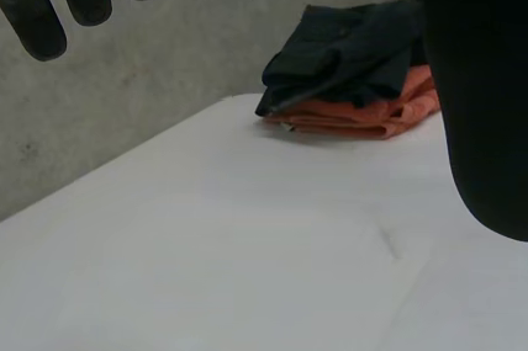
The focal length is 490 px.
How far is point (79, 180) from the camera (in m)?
0.735
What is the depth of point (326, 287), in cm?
36.4
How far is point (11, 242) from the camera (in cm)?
58.5
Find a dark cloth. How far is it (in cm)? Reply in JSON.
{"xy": [346, 54], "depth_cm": 55.1}
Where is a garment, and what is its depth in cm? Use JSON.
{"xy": [381, 121], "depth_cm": 57.6}
